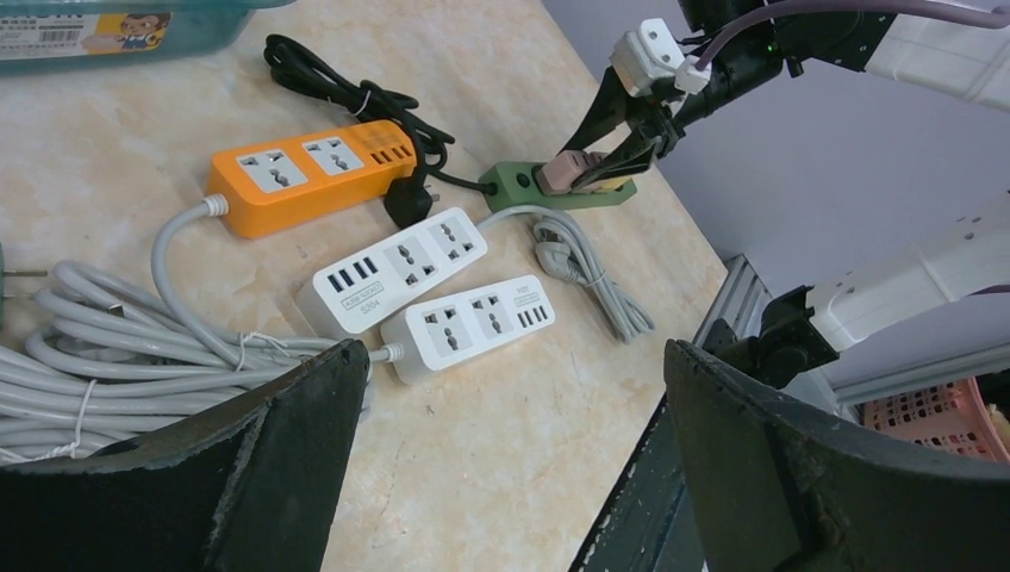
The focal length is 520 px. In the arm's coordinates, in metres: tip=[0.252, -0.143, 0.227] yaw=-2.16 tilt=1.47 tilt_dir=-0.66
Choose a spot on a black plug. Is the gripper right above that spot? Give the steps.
Black plug: at (409, 201)
Spot straight below the gripper: (302, 486)
Gap right in the picture ≈ 0.027 m
Gap up in the picture ≈ 0.214 m
Picture right, in the arm's axes = (cos(yaw), sin(yaw)) = (cos(-2.16), sin(-2.16)) = (-0.556, -0.831)
Picture up, in the arm's axes = (-sin(yaw), cos(yaw)) = (0.831, -0.556)
Move = gap right × picture right + gap up × picture up = 0.027 × (-0.556, -0.831) + 0.214 × (0.831, -0.556) = (0.163, -0.141) m
New position = tip + move = (0.252, -0.143) + (0.163, -0.141) = (0.415, -0.284) m
Distance to move = √(0.163² + (-0.141)²) = 0.216 m
Lined up (within 0.02 m)? 0.216 ≥ 0.02, so no
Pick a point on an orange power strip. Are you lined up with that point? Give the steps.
Orange power strip: at (292, 179)
Spot straight below the gripper: (302, 486)
Gap right in the picture ≈ -0.059 m
Gap up in the picture ≈ 0.177 m
Picture right, in the arm's axes = (cos(yaw), sin(yaw)) = (cos(-2.16), sin(-2.16)) = (-0.556, -0.831)
Picture up, in the arm's axes = (-sin(yaw), cos(yaw)) = (0.831, -0.556)
Move = gap right × picture right + gap up × picture up = -0.059 × (-0.556, -0.831) + 0.177 × (0.831, -0.556) = (0.180, -0.049) m
New position = tip + move = (0.252, -0.143) + (0.180, -0.049) = (0.432, -0.192) m
Distance to move = √(0.180² + (-0.049)²) = 0.187 m
Lined up (within 0.02 m)? 0.187 ≥ 0.02, so no
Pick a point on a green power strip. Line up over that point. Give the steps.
Green power strip: at (510, 175)
Spot straight below the gripper: (302, 486)
Gap right in the picture ≈ 0.126 m
Gap up in the picture ≈ 0.304 m
Picture right, in the arm's axes = (cos(yaw), sin(yaw)) = (cos(-2.16), sin(-2.16)) = (-0.556, -0.831)
Picture up, in the arm's axes = (-sin(yaw), cos(yaw)) = (0.831, -0.556)
Move = gap right × picture right + gap up × picture up = 0.126 × (-0.556, -0.831) + 0.304 × (0.831, -0.556) = (0.183, -0.274) m
New position = tip + move = (0.252, -0.143) + (0.183, -0.274) = (0.435, -0.417) m
Distance to move = √(0.183² + (-0.274)²) = 0.329 m
Lined up before moving (within 0.02 m)? 0.329 ≥ 0.02, so no
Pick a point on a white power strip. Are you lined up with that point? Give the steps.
White power strip: at (450, 328)
Spot straight below the gripper: (302, 486)
Gap right in the picture ≈ 0.070 m
Gap up in the picture ≈ 0.112 m
Picture right, in the arm's axes = (cos(yaw), sin(yaw)) = (cos(-2.16), sin(-2.16)) = (-0.556, -0.831)
Picture up, in the arm's axes = (-sin(yaw), cos(yaw)) = (0.831, -0.556)
Move = gap right × picture right + gap up × picture up = 0.070 × (-0.556, -0.831) + 0.112 × (0.831, -0.556) = (0.054, -0.120) m
New position = tip + move = (0.252, -0.143) + (0.054, -0.120) = (0.306, -0.263) m
Distance to move = √(0.054² + (-0.120)²) = 0.132 m
Lined up (within 0.02 m)? 0.132 ≥ 0.02, so no
